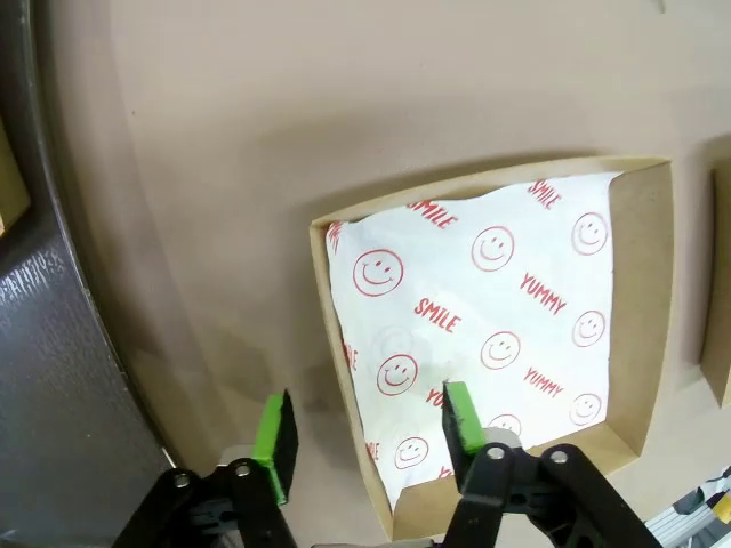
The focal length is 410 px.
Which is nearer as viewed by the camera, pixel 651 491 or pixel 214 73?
pixel 214 73

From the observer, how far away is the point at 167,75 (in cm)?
12.2

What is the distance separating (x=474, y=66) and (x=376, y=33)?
37 mm

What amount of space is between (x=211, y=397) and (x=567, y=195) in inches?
6.50

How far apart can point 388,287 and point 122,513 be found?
190mm

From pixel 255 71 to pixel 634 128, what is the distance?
154mm

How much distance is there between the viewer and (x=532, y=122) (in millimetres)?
139

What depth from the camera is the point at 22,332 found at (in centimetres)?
13.9

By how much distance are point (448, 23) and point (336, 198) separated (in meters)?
0.076

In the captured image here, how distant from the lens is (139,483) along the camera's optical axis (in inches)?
6.55

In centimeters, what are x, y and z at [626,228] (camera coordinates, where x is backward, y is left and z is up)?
(-14.6, -10.8, 2.1)

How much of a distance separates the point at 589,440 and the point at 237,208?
195 mm

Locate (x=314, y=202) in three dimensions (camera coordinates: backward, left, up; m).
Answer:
(-0.140, 0.017, 0.026)

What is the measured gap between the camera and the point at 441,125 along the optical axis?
0.136m

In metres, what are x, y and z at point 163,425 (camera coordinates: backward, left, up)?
(-0.161, 0.089, -0.065)

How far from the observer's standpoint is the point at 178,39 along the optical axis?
0.118m

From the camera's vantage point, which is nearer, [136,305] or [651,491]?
[136,305]

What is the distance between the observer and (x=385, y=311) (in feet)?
0.495

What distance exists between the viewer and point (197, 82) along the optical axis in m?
0.124

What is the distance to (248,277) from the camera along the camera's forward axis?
0.479ft

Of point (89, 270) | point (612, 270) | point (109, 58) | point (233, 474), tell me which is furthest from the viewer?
point (612, 270)

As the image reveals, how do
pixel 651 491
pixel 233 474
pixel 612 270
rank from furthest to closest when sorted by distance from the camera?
pixel 651 491 → pixel 612 270 → pixel 233 474
